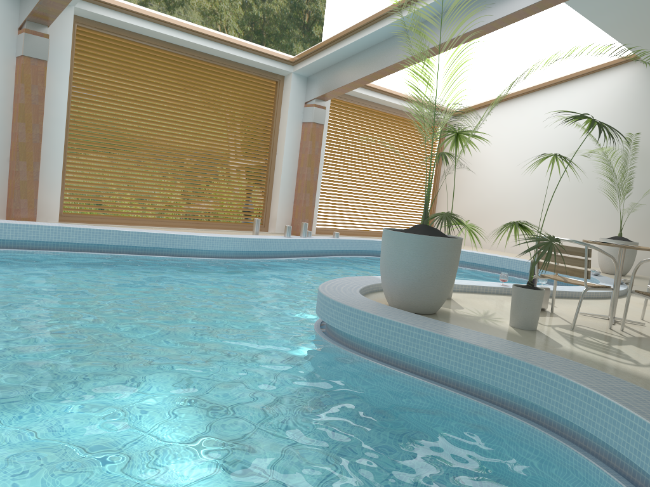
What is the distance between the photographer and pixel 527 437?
2.93m

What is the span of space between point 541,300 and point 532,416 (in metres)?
1.40

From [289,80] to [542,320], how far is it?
730 cm

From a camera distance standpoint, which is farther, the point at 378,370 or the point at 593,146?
the point at 593,146

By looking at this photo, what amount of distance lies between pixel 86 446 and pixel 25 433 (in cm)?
28

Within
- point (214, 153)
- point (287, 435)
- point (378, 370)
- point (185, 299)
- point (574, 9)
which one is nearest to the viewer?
point (287, 435)

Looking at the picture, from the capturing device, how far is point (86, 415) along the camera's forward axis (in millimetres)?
2588

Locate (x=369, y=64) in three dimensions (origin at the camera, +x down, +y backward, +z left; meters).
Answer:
(-3.08, -9.66, -0.76)

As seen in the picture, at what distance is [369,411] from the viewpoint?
3023 mm

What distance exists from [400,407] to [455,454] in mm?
557

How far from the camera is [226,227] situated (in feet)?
33.9

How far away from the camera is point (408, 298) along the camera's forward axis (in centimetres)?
446

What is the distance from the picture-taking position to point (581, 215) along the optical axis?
468 inches

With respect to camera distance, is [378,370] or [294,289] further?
[294,289]

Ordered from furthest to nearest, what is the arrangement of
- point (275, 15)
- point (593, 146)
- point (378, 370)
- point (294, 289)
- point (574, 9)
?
point (275, 15), point (593, 146), point (574, 9), point (294, 289), point (378, 370)

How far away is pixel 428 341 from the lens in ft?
11.9

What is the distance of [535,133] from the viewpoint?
12.7 meters

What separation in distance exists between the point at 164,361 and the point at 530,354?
2.19 meters

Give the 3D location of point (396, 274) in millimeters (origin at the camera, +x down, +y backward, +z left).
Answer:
(244, -4462, -566)

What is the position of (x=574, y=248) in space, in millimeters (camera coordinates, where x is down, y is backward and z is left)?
(45, -4731, -2099)

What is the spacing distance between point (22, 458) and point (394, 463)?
1496 mm

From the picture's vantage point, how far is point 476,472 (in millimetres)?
2468

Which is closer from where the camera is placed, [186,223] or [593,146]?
[186,223]
